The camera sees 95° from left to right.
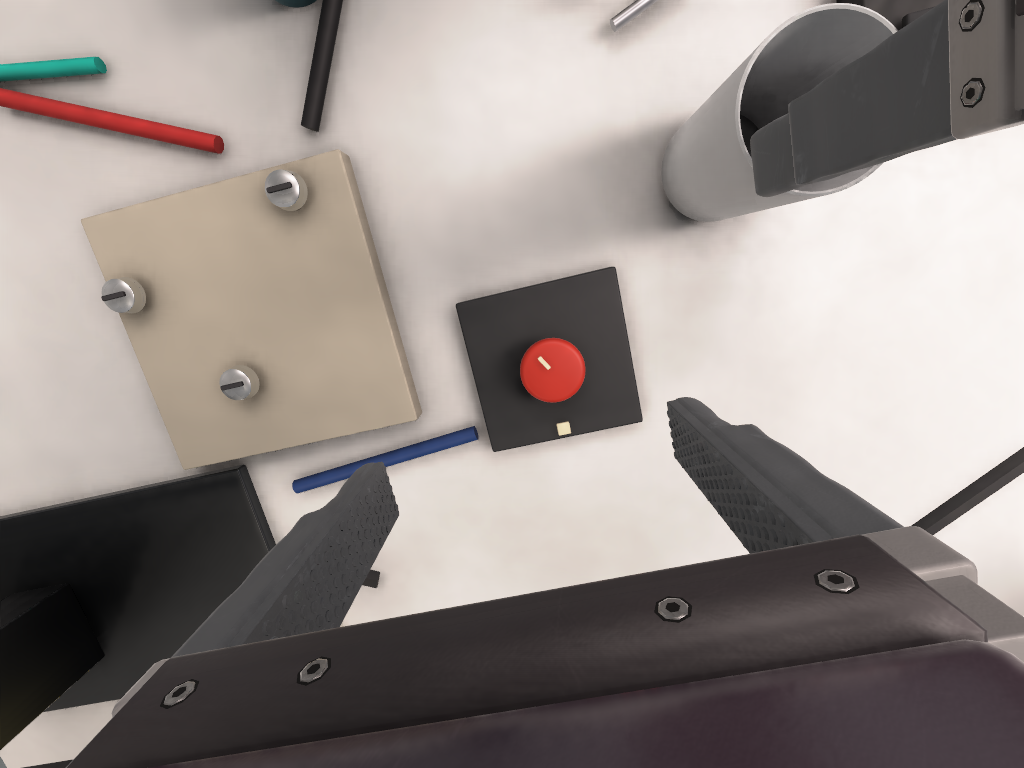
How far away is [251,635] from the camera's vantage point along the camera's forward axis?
9.7 cm

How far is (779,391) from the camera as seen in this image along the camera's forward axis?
1.201 ft

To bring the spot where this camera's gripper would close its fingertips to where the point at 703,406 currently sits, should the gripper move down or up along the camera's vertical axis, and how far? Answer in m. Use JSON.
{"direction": "up", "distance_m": 0.022}

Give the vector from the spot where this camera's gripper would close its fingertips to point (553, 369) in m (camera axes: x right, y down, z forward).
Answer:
(0.023, -0.040, 0.143)

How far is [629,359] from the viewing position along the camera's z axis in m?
0.351

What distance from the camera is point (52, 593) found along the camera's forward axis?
406 millimetres

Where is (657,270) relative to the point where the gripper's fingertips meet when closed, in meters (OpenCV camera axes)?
(0.102, -0.114, 0.166)

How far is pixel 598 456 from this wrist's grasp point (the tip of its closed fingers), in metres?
0.213

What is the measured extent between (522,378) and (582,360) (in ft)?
0.143

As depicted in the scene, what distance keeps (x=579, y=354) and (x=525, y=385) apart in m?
0.043

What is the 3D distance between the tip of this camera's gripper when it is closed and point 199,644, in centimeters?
11.4

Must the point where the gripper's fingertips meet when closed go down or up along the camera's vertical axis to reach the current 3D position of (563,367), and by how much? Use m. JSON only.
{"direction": "up", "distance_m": 0.041}

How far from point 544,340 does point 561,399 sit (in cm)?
4.3

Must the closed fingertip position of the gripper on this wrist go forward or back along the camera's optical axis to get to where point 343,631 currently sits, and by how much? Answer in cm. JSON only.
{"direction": "back", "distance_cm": 11.0}

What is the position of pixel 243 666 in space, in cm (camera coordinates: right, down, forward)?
(-4.0, 4.2, 7.0)

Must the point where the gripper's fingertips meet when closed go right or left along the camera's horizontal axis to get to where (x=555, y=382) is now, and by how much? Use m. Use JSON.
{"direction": "right", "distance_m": 0.024}

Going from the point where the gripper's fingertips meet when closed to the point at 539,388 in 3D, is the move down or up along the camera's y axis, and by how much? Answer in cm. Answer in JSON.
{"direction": "up", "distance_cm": 2.6}

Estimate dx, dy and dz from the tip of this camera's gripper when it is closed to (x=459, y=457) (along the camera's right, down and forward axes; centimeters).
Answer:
(-5.0, 3.1, 20.6)

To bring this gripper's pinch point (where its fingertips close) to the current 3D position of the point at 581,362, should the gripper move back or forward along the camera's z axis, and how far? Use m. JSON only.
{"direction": "forward", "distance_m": 0.142}

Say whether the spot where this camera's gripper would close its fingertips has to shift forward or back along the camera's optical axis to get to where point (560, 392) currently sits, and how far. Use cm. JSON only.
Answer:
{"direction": "forward", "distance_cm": 14.7}
